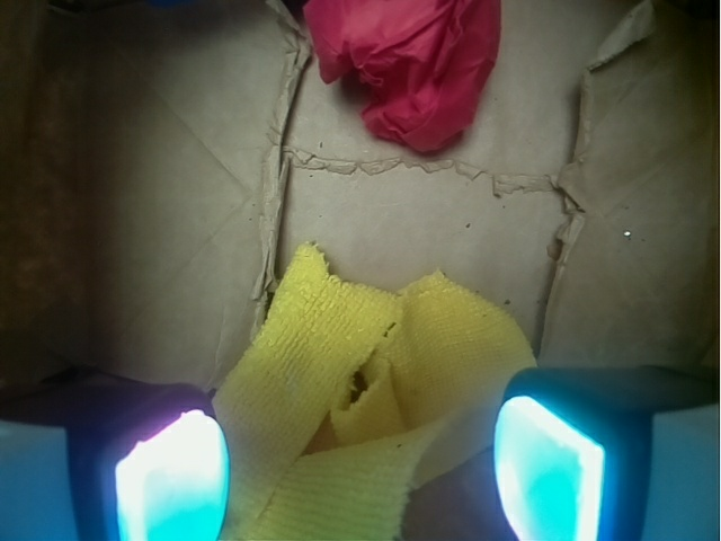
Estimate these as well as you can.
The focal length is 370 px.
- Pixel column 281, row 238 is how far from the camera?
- That's 14.4 centimetres.
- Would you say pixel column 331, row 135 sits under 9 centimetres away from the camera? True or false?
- false
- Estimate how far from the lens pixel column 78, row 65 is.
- It's 14.8 centimetres away.
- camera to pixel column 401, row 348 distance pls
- It's 12.5 centimetres away.
